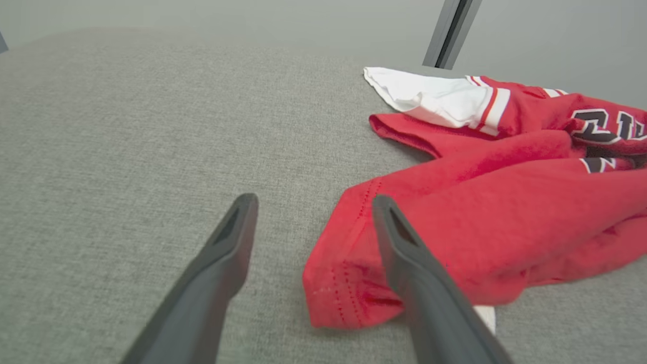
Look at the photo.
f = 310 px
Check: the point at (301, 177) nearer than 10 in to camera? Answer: yes
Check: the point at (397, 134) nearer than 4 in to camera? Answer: no
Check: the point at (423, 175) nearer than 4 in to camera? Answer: no
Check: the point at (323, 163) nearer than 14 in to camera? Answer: yes
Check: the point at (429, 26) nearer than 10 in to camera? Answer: no
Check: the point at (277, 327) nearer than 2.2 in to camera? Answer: no
